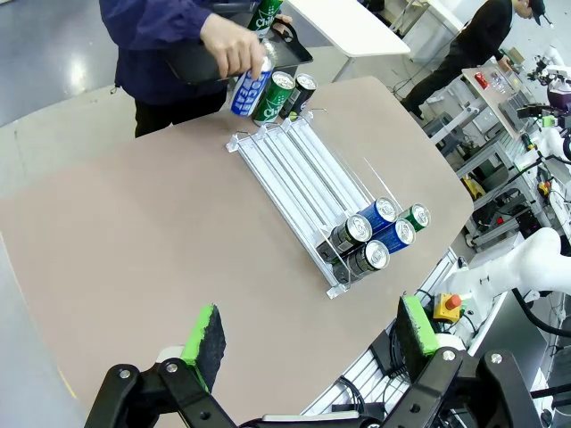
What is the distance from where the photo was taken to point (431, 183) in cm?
92.0

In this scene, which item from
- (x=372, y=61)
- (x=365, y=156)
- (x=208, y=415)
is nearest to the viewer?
(x=208, y=415)

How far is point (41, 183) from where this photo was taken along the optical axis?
46.4cm

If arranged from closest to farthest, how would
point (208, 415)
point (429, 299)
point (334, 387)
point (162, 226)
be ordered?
1. point (208, 415)
2. point (162, 226)
3. point (334, 387)
4. point (429, 299)

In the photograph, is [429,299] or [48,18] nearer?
[429,299]

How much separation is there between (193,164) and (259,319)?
31.9cm

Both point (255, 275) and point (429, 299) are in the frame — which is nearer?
point (255, 275)

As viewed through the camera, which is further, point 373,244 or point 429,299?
point 429,299

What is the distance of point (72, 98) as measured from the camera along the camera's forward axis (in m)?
1.491

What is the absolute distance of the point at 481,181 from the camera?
235.8 centimetres

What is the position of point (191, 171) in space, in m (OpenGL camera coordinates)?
(-0.181, 0.090, -0.603)

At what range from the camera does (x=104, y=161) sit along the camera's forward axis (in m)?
0.535

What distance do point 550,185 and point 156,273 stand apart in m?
2.485

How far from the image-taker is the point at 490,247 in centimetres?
227.0

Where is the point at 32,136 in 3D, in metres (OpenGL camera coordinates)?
(-1.338, 0.431, -1.301)

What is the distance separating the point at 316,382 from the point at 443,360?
19.82 inches

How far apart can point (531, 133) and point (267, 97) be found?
8.012 ft

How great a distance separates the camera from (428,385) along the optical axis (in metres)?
0.079

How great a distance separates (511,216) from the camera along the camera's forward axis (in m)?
2.083

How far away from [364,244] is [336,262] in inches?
2.97

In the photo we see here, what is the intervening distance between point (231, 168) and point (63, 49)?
1.961m

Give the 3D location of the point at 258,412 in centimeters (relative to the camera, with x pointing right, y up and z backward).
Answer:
(-4.4, -32.0, -46.5)

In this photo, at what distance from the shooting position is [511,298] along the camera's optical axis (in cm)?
99.9
